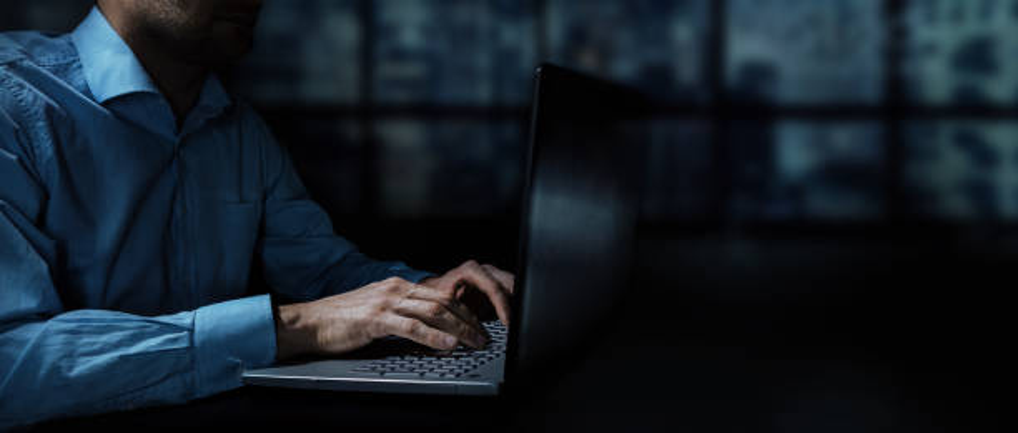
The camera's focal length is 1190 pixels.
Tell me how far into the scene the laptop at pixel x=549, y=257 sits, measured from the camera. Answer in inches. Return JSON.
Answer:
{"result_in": 34.7}
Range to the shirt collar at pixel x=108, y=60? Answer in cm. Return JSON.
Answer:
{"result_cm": 107.5}
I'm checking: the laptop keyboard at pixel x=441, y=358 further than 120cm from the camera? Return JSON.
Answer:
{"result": false}
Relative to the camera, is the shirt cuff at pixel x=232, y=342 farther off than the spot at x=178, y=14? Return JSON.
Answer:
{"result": false}
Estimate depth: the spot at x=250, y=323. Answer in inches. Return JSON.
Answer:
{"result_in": 35.4}
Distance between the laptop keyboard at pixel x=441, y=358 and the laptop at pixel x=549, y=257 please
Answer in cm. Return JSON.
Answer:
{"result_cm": 12.1}
